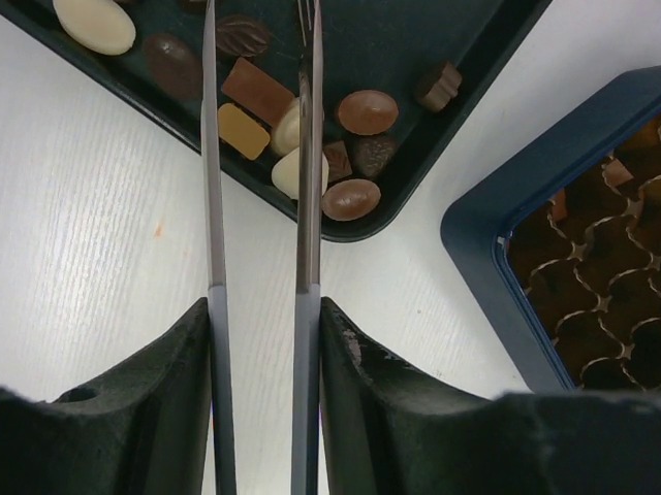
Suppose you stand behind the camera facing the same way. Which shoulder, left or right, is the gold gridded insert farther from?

left

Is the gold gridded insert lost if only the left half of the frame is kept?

yes

